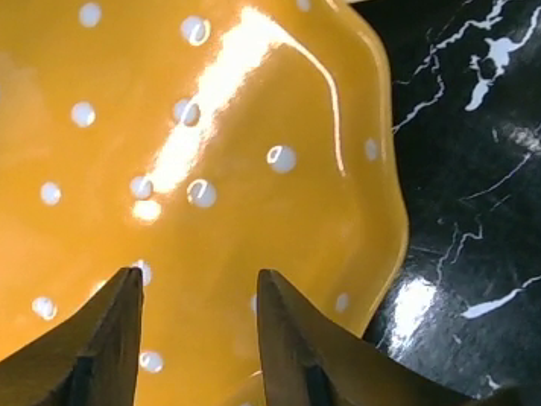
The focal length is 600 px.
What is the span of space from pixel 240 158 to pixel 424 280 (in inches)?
2.93

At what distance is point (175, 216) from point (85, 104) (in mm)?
48

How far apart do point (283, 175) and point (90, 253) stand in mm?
71

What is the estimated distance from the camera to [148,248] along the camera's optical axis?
0.19 meters

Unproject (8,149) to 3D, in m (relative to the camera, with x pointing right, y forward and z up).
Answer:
(-0.091, 0.198, 0.018)

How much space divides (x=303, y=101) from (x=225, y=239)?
0.159 ft

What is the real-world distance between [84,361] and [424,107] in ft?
0.51

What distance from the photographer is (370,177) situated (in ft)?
0.55

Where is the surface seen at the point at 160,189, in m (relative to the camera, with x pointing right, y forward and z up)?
(-0.035, 0.189, 0.004)

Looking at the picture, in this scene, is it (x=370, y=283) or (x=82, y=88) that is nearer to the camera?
(x=370, y=283)

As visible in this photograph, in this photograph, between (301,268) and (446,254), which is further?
(446,254)

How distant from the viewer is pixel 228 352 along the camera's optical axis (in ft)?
0.62

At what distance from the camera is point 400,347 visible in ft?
0.66

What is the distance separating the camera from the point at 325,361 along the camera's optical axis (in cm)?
8.9

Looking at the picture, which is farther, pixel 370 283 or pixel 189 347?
pixel 189 347

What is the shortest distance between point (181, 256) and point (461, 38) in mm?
118

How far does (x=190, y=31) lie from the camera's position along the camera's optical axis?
18.2cm

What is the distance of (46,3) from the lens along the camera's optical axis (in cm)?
18.9

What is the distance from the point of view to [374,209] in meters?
0.17

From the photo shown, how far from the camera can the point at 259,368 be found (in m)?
0.19

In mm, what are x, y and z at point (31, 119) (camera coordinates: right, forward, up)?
(-81, 195, 28)
